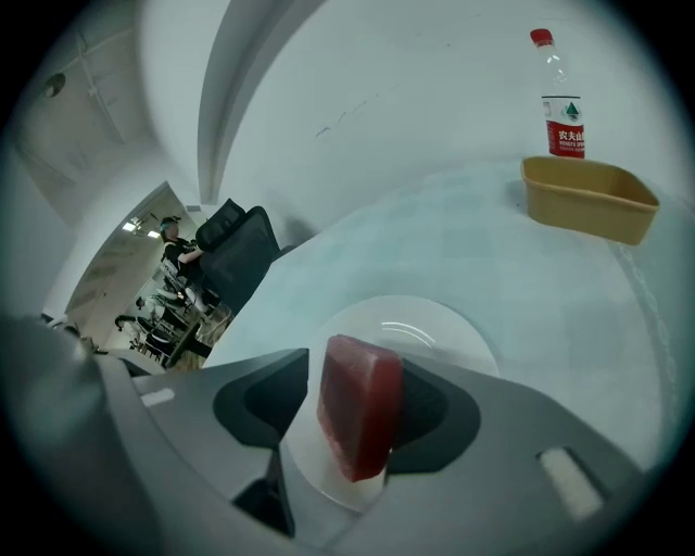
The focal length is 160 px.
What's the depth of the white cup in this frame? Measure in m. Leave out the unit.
not in this picture
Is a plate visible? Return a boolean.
true
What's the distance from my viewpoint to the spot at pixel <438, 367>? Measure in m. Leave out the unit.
0.090
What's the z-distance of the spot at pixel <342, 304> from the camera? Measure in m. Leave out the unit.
0.182
